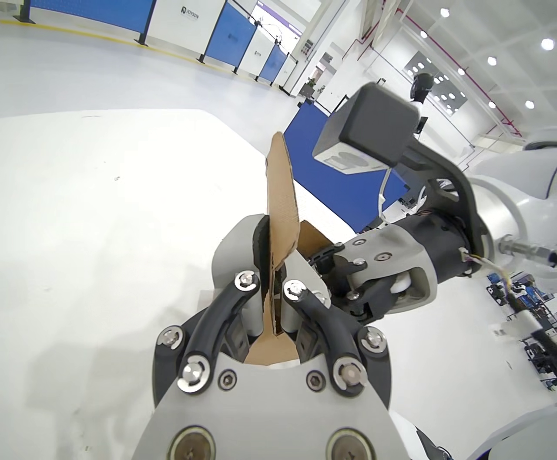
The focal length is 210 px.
estimated depth of the point at 233,214 = 35.5cm
estimated depth of the point at 434,170 = 13.1cm
estimated depth of the point at 295,400 = 6.1cm
estimated depth of the point at 77,425 = 11.6cm
estimated depth of the point at 305,126 = 92.0cm
estimated depth of the point at 55,70 = 128.1cm
sensor-to-point at 252,76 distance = 550.4cm
